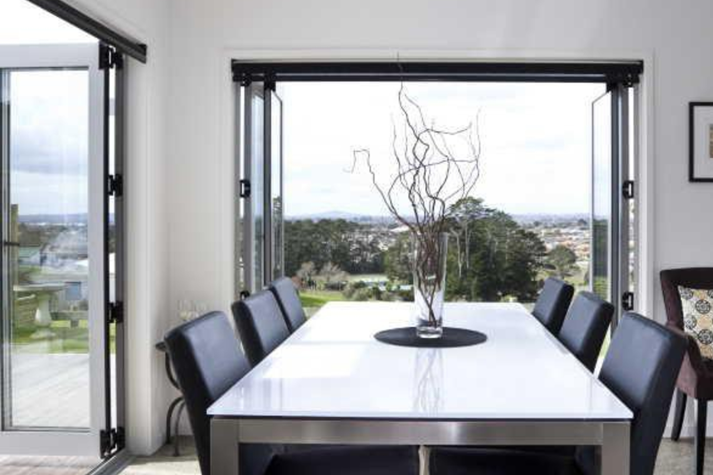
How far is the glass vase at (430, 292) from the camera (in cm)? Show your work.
Endpoints: (431, 233), (425, 337)
Actual size ≈ 36.5 cm
Size in the image = √((431 - 425)² + (337 - 233)²) = 104 px
Focal length ≈ 780 px
Distance from the camera = focal length × actual size / size in the image = 780 × 36.5 / 104 = 273.8 cm
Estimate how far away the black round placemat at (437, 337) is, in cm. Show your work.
Endpoints: (374, 336), (486, 338)
Actual size ≈ 39.3 cm
Size in the image = √((486 - 374)² + (338 - 336)²) = 112 px
Distance from the camera = focal length × actual size / size in the image = 780 × 39.3 / 112 = 273.7 cm
